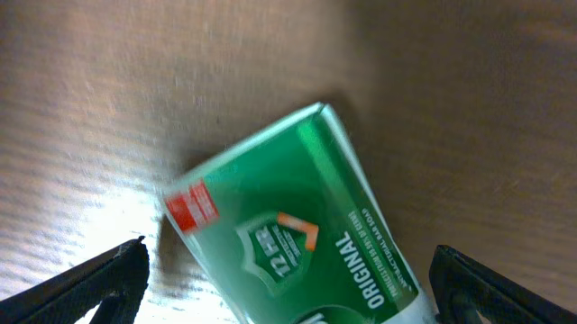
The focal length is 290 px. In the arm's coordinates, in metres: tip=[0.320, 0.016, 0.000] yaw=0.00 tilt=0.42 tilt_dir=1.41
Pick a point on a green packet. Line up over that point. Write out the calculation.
Green packet: at (273, 211)
Where the gripper would land: (285, 267)
Error right in the picture ≈ -0.004 m
Error up in the picture ≈ 0.021 m
Picture right, in the arm's axes = (cos(yaw), sin(yaw)) = (cos(0.00), sin(0.00)) = (1.000, 0.000)
Picture up, in the arm's axes = (-sin(yaw), cos(yaw)) = (0.000, 1.000)
Move = error right · picture right + error up · picture up = -0.004 · (1.000, 0.000) + 0.021 · (0.000, 1.000) = (-0.004, 0.021) m
Target = tip + move = (0.320, 0.016) + (-0.004, 0.021) = (0.316, 0.037) m
Length of the move = √((-0.004)² + 0.021²) = 0.021 m
Lined up before moving (within 0.02 m)? 0.021 ≥ 0.02, so no
